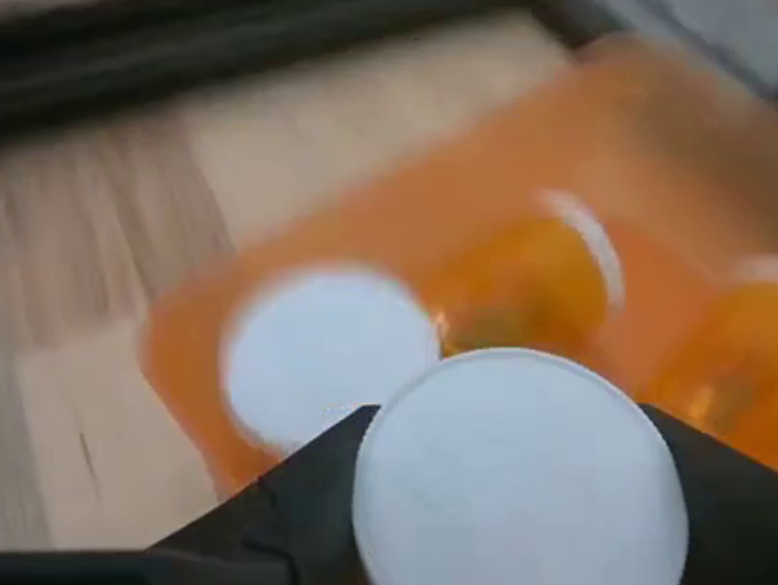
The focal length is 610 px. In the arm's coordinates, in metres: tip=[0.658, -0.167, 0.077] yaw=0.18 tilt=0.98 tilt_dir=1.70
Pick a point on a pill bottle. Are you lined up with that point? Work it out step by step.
Pill bottle: at (522, 500)
Going straight down, the gripper lands at: (506, 425)
Gap right in the image ≈ -0.003 m
Gap up in the image ≈ -0.021 m
Image right, in the arm's axes = (cos(yaw), sin(yaw)) = (cos(0.18), sin(0.18)) = (0.984, 0.179)
Image up, in the arm's axes = (-sin(yaw), cos(yaw)) = (-0.179, 0.984)
Move = gap right × image right + gap up × image up = -0.003 × (0.984, 0.179) + (-0.021) × (-0.179, 0.984) = (0.001, -0.021) m
Target = tip + move = (0.658, -0.167) + (0.001, -0.021) = (0.659, -0.188) m
Length of the move = √(0.001² + (-0.021)²) = 0.021 m
Lined up (within 0.02 m)? 0.021 ≥ 0.02, so no
